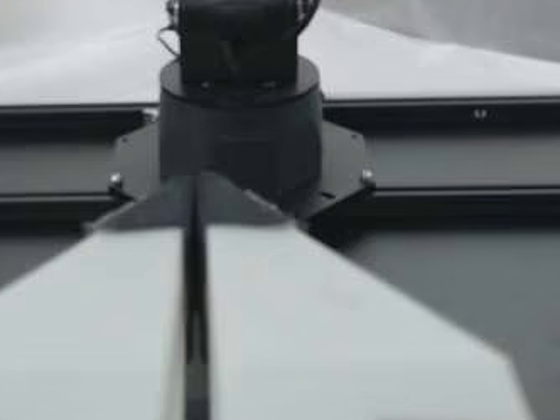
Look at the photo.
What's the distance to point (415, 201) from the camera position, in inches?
32.1

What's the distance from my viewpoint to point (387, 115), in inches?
38.5

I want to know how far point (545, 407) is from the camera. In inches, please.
24.6

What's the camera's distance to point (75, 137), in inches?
37.2

